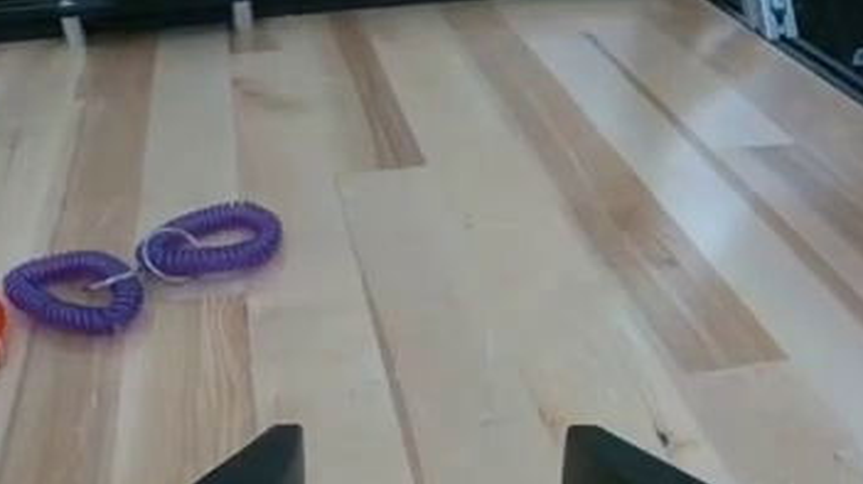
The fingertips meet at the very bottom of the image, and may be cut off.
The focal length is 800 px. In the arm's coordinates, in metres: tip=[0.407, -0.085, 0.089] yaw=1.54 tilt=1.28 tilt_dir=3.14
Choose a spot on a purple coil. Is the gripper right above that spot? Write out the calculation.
Purple coil: pixel (74, 266)
Going straight down, the gripper lands: below the image
Error right in the image: about -0.133 m
Error up in the image: about 0.188 m
Image right, in the arm's axes = (cos(yaw), sin(yaw)) = (cos(1.54), sin(1.54)) = (0.031, 1.000)
Image up, in the arm's axes = (-sin(yaw), cos(yaw)) = (-1.000, 0.031)
Move = error right * image right + error up * image up = -0.133 * (0.031, 1.000) + 0.188 * (-1.000, 0.031) = (-0.192, -0.127) m
Target = tip + move = (0.407, -0.085) + (-0.192, -0.127) = (0.215, -0.212) m
Length of the move = sqrt((-0.192)^2 + (-0.127)^2) = 0.230 m
Lined up (within 0.02 m)? 0.230 >= 0.02, so no
